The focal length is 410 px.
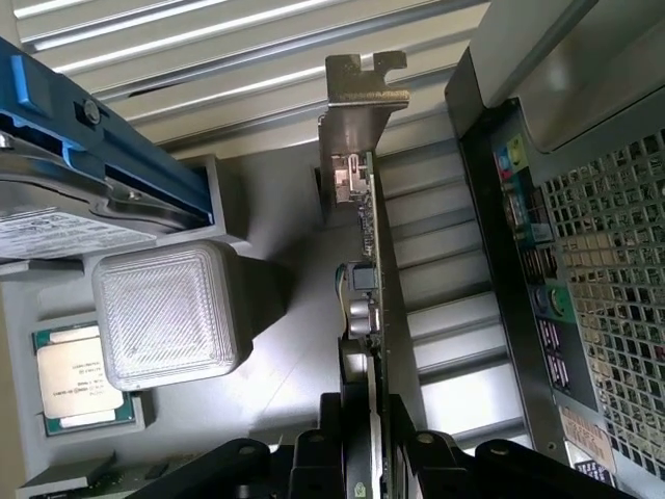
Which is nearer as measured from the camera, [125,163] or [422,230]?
[125,163]

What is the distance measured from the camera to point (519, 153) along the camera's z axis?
18.4 centimetres

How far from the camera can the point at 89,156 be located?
105mm

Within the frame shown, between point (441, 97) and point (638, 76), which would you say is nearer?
point (638, 76)

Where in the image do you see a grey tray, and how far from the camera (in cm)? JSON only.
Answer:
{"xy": [280, 343], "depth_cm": 22.0}

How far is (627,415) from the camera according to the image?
5.84 inches

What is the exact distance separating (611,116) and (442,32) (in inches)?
5.56

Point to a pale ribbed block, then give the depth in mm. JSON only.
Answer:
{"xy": [166, 312], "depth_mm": 80}

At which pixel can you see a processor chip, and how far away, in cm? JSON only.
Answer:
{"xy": [77, 379], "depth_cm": 20.7}

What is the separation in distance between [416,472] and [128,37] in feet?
0.890

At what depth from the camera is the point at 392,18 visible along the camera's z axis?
0.236m

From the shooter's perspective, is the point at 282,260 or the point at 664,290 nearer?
the point at 664,290

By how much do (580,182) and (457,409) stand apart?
13.6cm

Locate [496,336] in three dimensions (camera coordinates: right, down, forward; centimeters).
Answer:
(9.0, 4.5, 22.2)

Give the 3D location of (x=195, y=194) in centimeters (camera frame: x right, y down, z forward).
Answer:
(-5.9, -2.6, 17.9)

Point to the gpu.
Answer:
(365, 260)

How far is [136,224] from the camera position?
160 millimetres

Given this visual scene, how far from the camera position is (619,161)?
0.123m

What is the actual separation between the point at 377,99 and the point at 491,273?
0.141 metres

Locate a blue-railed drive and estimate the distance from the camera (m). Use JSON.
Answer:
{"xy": [61, 197], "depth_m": 0.113}

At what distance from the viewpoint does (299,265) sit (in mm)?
223

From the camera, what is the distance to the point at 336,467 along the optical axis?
8.9cm
